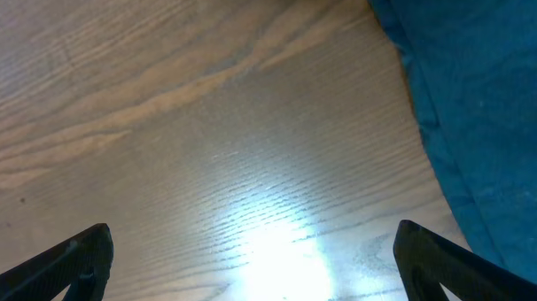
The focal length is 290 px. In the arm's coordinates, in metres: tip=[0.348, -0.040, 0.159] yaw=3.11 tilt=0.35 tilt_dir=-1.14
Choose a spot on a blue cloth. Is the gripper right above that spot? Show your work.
Blue cloth: pixel (459, 27)
Going straight down, the gripper lands at: (282, 158)
Offset right in the image ≈ 0.132 m
Offset up in the image ≈ 0.107 m
Image right, in the arm's axes = (cos(yaw), sin(yaw)) = (cos(3.11), sin(3.11)) = (-1.000, 0.032)
Image up, in the arm's axes = (-sin(yaw), cos(yaw)) = (-0.032, -1.000)
Move = offset right × image right + offset up × image up = 0.132 × (-1.000, 0.032) + 0.107 × (-0.032, -1.000) = (-0.135, -0.103) m
New position = tip + move = (0.348, -0.040) + (-0.135, -0.103) = (0.213, -0.143) m
Length of the move = √((-0.135)² + (-0.103)²) = 0.170 m
Lined up (within 0.02 m)? 0.170 ≥ 0.02, so no
